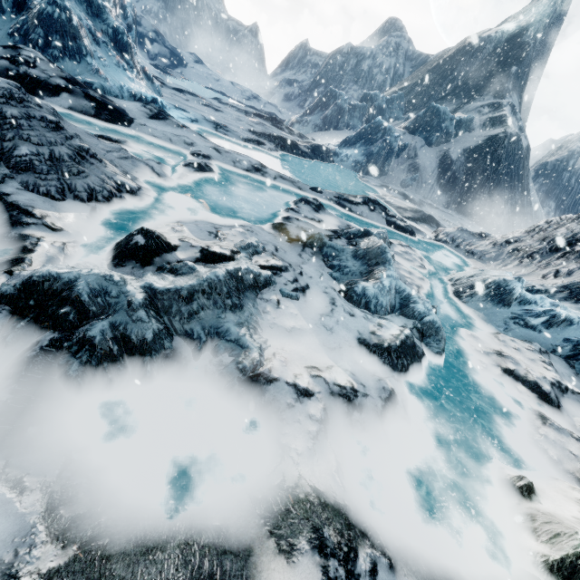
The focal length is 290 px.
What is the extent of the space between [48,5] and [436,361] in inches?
881

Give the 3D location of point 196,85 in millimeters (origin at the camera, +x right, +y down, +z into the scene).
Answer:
(-16687, -36357, 51594)

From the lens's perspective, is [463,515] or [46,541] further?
[463,515]

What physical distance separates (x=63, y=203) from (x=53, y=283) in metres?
3.16

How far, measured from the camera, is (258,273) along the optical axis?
611cm

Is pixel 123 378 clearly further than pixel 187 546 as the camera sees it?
Yes

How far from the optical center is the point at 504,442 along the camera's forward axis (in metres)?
5.55

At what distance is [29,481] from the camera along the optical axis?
8.30 feet

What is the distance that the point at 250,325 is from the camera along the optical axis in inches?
201

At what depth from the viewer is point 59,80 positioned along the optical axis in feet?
38.0

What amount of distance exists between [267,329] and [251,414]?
166 cm

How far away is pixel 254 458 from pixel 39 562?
2.02m

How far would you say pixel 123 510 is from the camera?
2.70 metres

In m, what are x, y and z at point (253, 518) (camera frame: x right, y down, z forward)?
(-0.37, 2.31, 2.93)

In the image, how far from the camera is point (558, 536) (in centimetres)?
370

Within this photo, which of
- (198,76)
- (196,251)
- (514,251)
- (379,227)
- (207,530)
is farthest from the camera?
(198,76)

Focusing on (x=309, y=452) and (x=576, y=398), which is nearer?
(x=309, y=452)

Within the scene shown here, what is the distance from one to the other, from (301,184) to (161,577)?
1573cm

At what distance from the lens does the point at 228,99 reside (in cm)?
5422

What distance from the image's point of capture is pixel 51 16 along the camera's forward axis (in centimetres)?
1380

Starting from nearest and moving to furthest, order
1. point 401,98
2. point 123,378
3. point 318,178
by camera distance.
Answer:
point 123,378 < point 318,178 < point 401,98

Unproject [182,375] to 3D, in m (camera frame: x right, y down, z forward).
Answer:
(-1.48, 1.18, 4.00)

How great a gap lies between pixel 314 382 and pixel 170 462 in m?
2.19
